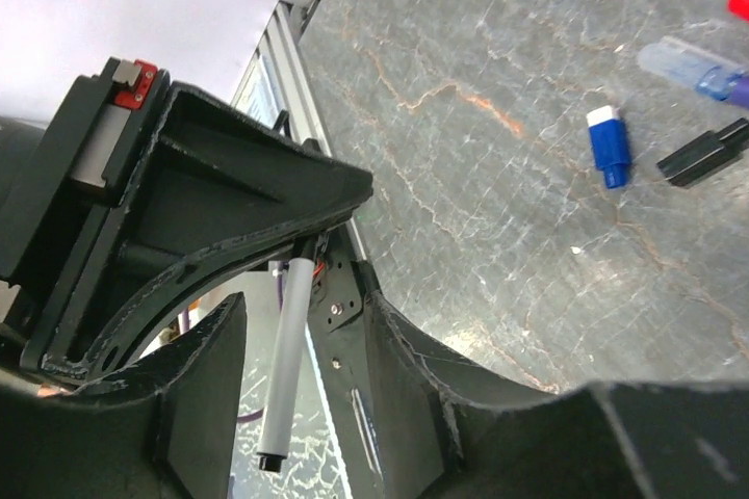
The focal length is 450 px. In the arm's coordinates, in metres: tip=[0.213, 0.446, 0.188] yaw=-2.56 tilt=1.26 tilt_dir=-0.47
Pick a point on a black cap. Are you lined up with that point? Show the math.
Black cap: at (712, 151)
Where the gripper would land if it went straight down: (305, 301)
Offset right in the image ≈ 0.064 m
Offset up in the image ≈ 0.063 m
Image right, in the arm's axes = (cos(yaw), sin(yaw)) = (cos(-2.56), sin(-2.56)) = (-0.836, -0.549)
Image up, in the arm's axes = (-sin(yaw), cos(yaw)) = (0.549, -0.836)
Move = offset right × image right + offset up × image up = 0.064 × (-0.836, -0.549) + 0.063 × (0.549, -0.836) = (-0.019, -0.088) m
New position = tip + move = (0.213, 0.446) + (-0.019, -0.088) = (0.194, 0.358) m
Length of the move = √((-0.019)² + (-0.088)²) = 0.090 m
Lined up (within 0.02 m)? 0.090 ≥ 0.02, so no
